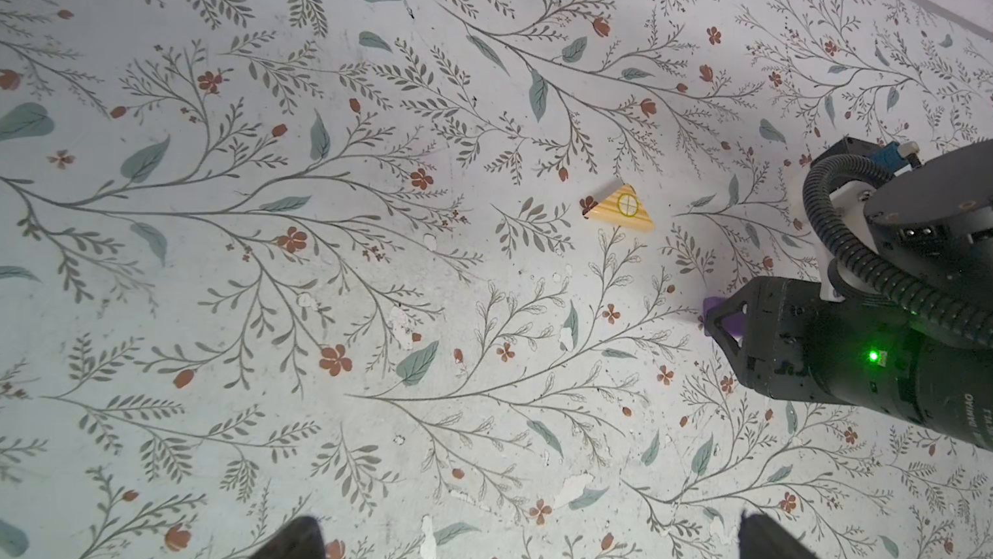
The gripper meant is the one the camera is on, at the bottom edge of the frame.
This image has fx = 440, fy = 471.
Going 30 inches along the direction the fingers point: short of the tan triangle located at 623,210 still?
no
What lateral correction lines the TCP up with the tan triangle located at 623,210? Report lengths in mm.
70 millimetres right
